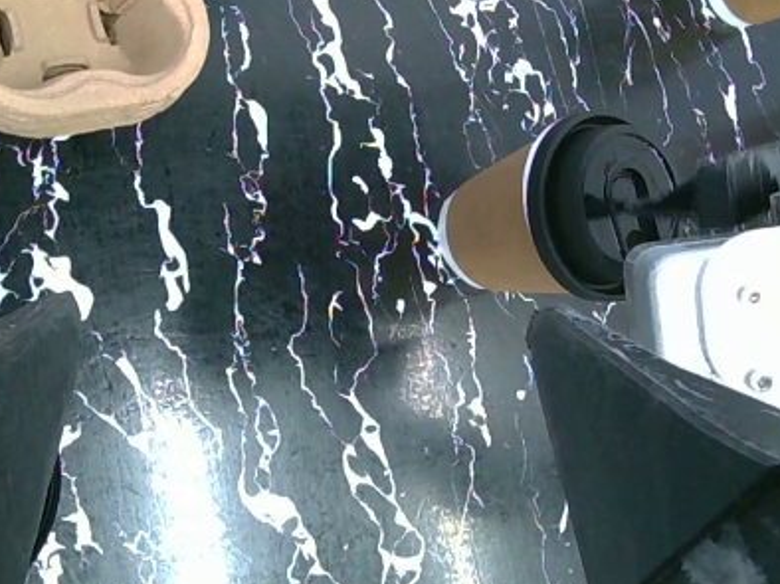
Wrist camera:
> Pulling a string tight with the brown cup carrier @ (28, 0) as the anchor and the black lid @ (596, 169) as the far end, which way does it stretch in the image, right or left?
Right.
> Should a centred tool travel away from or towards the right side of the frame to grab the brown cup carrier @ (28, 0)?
Away from.
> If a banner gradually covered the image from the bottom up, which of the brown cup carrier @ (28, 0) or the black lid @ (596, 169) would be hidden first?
The black lid.
